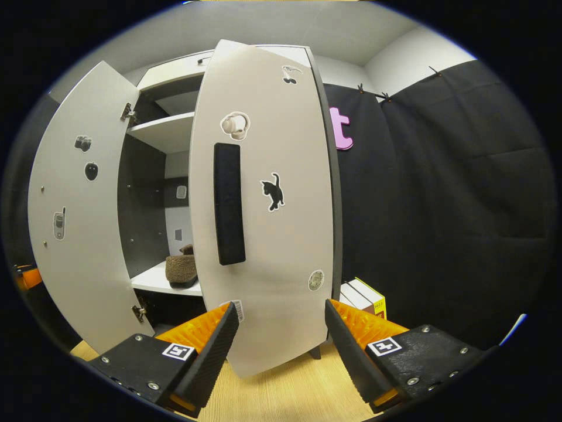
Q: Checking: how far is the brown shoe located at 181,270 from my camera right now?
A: Roughly 351 millimetres
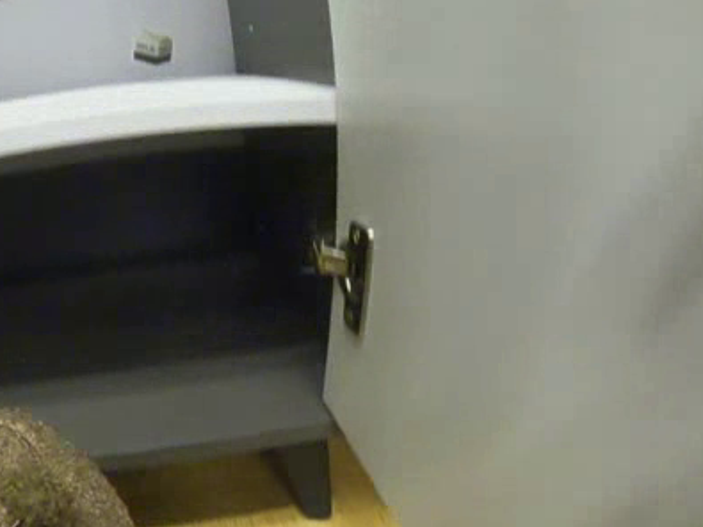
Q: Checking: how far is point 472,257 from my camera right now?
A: Roughly 211 millimetres
